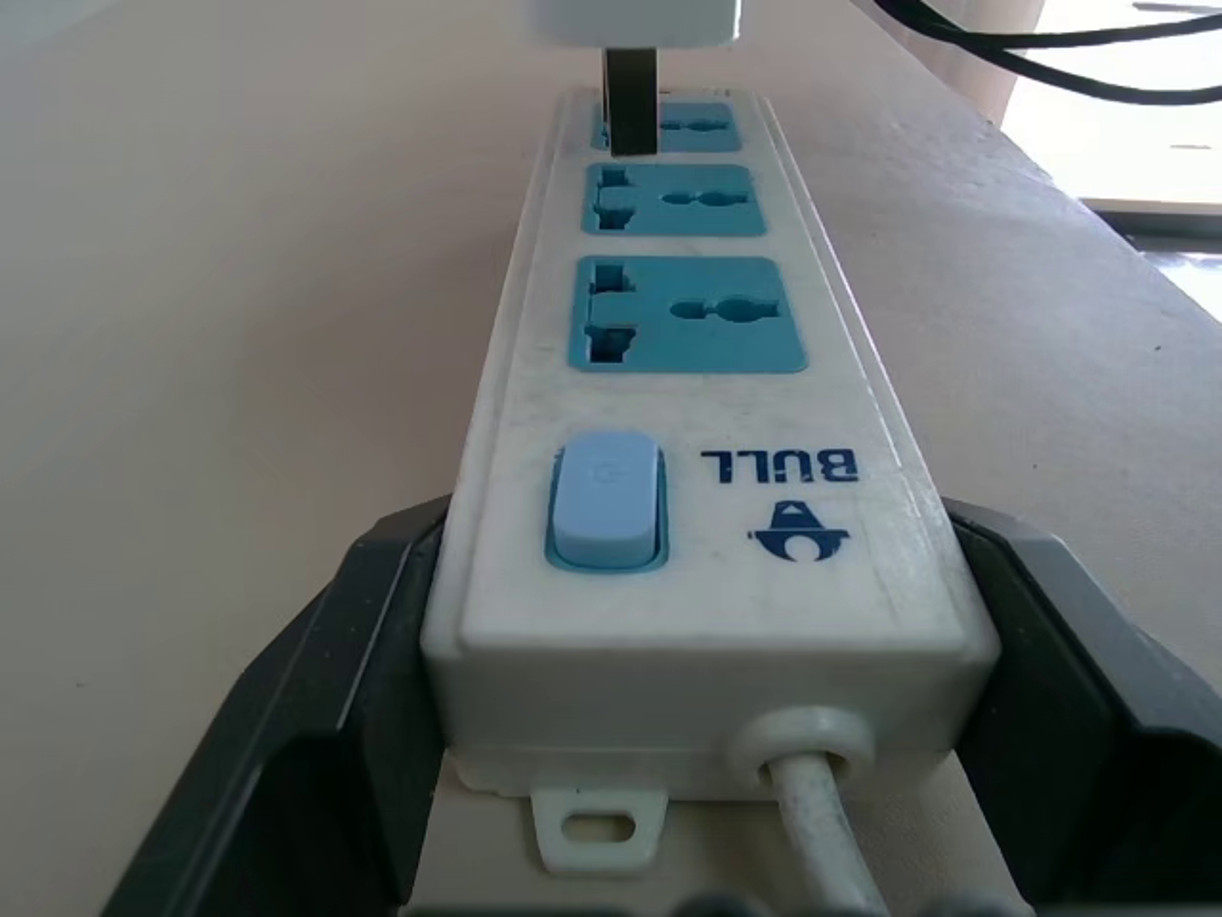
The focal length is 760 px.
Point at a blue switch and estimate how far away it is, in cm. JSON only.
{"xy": [604, 505], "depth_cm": 7.8}
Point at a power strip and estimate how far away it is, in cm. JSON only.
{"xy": [701, 581], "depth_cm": 7.5}
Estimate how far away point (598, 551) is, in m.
0.07
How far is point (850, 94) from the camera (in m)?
0.28
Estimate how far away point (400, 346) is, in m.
0.15
